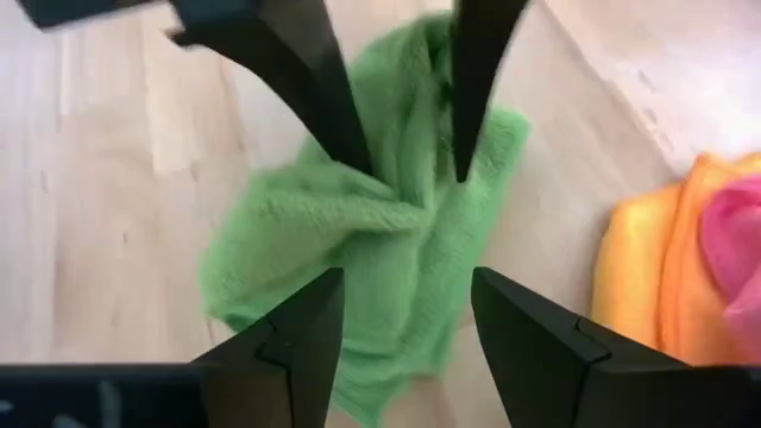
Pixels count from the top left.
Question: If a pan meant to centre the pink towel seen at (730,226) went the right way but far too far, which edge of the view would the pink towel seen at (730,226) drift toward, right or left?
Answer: left

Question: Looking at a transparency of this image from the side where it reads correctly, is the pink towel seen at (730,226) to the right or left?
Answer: right

